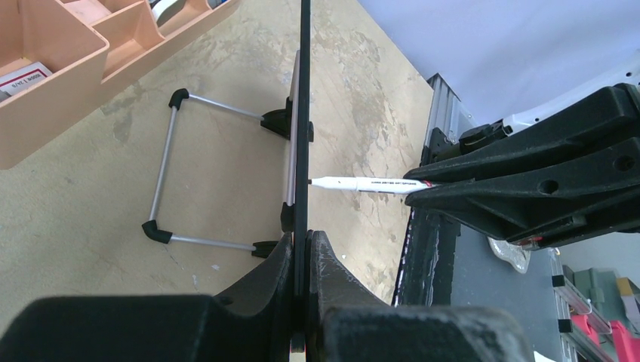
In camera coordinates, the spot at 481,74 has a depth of 76cm.
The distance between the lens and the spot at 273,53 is 46cm.
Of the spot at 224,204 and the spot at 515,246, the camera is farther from the spot at 515,246.
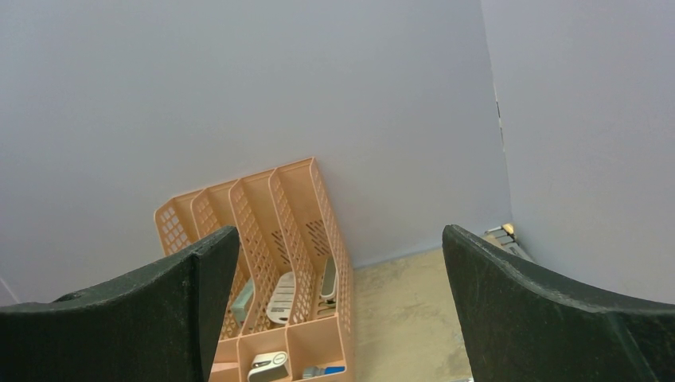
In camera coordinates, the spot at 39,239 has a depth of 78cm.
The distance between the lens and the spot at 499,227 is 77cm.
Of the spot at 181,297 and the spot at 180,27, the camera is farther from the spot at 180,27.
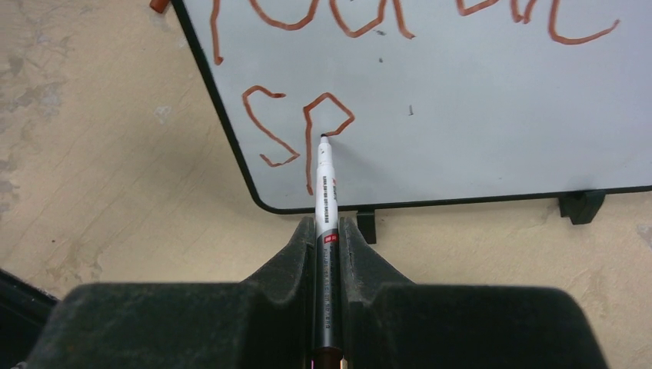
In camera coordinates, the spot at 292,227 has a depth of 27cm.
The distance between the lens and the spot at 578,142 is 20cm.
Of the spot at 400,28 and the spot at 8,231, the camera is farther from the spot at 8,231.
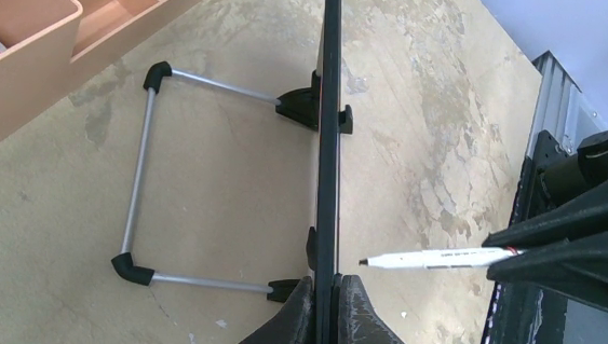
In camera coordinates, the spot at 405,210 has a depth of 44cm.
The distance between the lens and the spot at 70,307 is 27cm.
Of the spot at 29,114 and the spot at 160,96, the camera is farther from the spot at 160,96.
